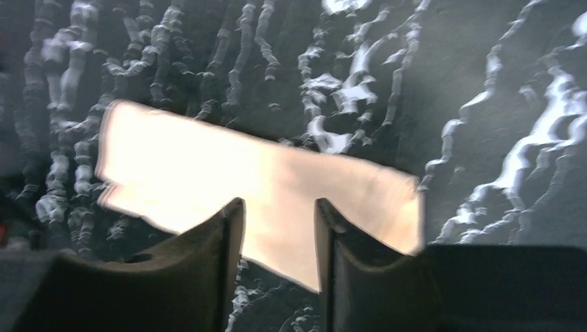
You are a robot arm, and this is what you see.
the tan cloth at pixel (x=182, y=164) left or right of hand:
left
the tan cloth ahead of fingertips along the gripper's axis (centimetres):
5.6
